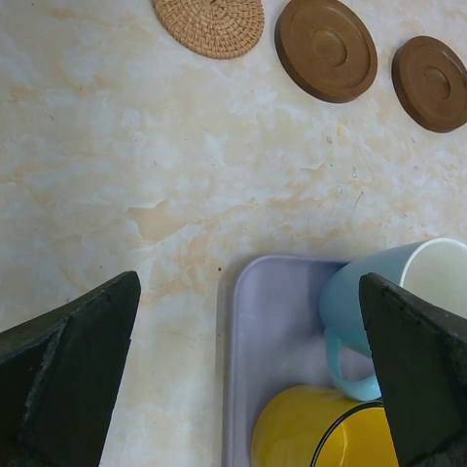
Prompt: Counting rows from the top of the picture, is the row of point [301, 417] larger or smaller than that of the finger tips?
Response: The row number is larger for point [301, 417].

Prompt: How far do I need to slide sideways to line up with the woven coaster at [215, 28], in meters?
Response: 0.030m to the left to line up with the woven coaster at [215, 28].

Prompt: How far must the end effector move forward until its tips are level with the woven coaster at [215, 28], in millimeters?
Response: Roughly 257mm.

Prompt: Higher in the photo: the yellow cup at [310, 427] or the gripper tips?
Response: In the photo, the gripper tips appear higher than the yellow cup at [310, 427].

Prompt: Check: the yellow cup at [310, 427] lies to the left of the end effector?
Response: No.

